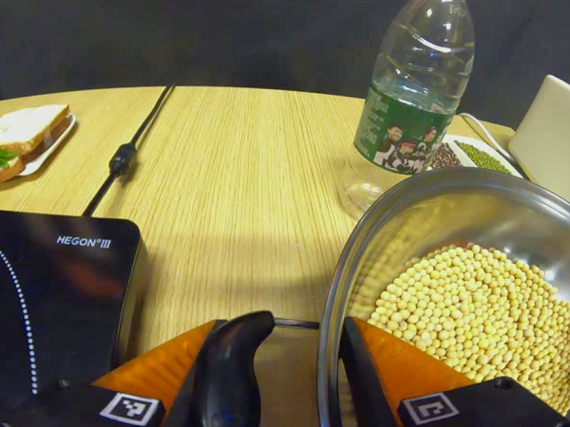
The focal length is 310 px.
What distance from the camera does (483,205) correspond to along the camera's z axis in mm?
184

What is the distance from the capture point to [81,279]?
0.412ft

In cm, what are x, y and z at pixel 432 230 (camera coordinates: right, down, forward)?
(9.9, 1.4, 18.7)

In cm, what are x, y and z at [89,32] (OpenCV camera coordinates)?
(-30.0, -30.9, 31.1)

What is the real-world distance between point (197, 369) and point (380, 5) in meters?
0.519

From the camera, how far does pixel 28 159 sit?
0.699 feet

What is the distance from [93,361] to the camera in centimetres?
9.9

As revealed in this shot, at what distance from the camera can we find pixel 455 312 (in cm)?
17.4

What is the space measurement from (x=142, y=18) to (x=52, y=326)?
45.3cm

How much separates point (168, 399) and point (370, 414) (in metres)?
0.062

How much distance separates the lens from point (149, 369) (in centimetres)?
8.9

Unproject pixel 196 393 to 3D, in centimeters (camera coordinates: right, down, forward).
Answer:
(-2.8, 6.8, 8.1)

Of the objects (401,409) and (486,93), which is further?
(486,93)

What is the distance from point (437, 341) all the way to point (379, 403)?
114 millimetres

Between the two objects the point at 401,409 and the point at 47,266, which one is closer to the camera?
the point at 401,409

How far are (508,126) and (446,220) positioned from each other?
47.2 cm

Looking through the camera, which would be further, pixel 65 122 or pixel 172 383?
pixel 65 122

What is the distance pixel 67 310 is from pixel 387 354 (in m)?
0.144

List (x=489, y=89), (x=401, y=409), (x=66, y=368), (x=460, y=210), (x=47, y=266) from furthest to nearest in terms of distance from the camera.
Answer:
(x=489, y=89)
(x=460, y=210)
(x=47, y=266)
(x=66, y=368)
(x=401, y=409)

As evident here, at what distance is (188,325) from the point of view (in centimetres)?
15.9

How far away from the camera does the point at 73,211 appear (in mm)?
198

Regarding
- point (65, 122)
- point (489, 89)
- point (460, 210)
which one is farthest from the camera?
point (489, 89)

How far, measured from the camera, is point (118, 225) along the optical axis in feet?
0.505
